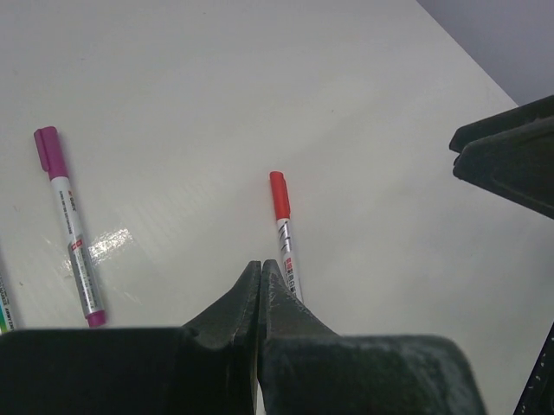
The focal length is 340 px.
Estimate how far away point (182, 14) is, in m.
0.329
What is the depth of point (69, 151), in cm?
23.6
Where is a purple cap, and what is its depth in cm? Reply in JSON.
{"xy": [47, 140], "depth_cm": 22.4}
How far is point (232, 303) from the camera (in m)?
0.096
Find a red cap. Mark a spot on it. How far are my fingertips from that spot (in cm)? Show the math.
Where the fingertips would meet: pixel (262, 267), depth ≈ 14.8 cm
Red cap: pixel (280, 194), depth ≈ 26.9 cm
Forward = object depth - fingertip depth = 26.9 - 14.8 = 12.1 cm
Right of the fingertips ≈ 0.7 cm
Down from the fingertips ≈ -3.8 cm
Straight-line distance = √(forward² + right² + down²) = √(12.1² + 0.7² + (-3.8)²) = 12.7 cm
